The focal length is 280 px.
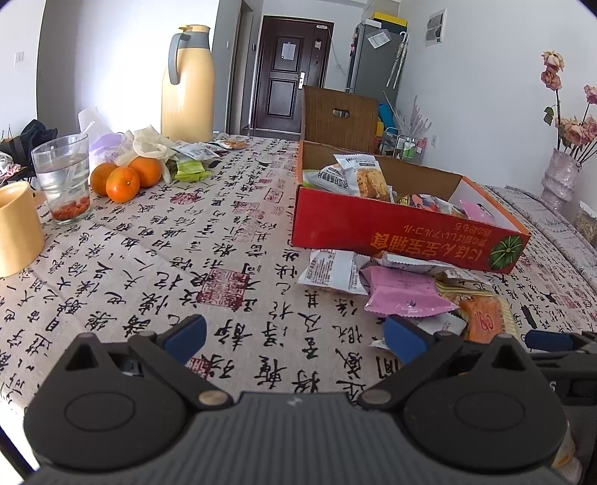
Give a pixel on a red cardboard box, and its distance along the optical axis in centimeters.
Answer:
[403,235], 29.3 centimeters

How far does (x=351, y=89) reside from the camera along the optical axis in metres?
2.79

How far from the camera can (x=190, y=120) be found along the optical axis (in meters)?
0.59

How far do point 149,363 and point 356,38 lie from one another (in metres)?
3.51

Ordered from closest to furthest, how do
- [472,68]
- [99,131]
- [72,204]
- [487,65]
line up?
[72,204]
[99,131]
[487,65]
[472,68]

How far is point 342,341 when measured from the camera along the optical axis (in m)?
0.21

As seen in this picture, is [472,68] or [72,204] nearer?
[72,204]

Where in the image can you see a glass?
(63,171)

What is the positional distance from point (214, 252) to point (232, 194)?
0.15m

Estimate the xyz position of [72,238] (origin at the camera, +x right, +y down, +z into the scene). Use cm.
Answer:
(-27.0, -1.2, 25.7)

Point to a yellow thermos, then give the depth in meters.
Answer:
(188,85), 0.541 meters

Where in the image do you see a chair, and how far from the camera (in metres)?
(340, 115), 1.217 metres

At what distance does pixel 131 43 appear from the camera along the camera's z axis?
198.6cm

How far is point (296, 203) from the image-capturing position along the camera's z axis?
0.919ft

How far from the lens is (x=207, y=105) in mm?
601

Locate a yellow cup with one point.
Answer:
(17, 227)

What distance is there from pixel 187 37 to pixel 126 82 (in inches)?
107.26

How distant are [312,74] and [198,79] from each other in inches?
175.50

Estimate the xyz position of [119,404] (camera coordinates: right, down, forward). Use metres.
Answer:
(-0.041, 0.036, 0.047)

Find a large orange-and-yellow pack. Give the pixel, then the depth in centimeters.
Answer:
[481,317], 20.1 centimeters

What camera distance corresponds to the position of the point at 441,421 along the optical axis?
4.5 centimetres

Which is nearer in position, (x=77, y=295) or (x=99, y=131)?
(x=77, y=295)

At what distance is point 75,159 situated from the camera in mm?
254
